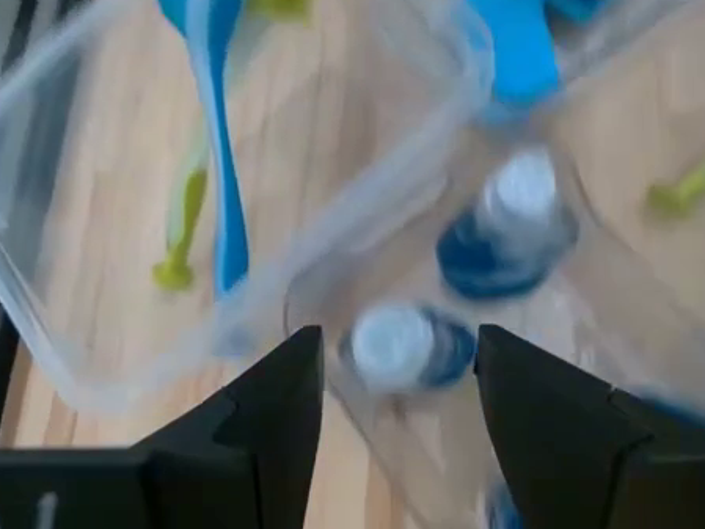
**Question:** Find the depth of the spot at pixel x=394, y=132. Answer in m. Round it.
**Answer:** ~0.38m

**Question:** Camera-to-spot at pixel x=113, y=102 range (m)? Round it.
**Answer:** ~0.44m

**Question:** Check: the spot at pixel x=402, y=418 nearer than 0.2m to camera?
**Answer:** no

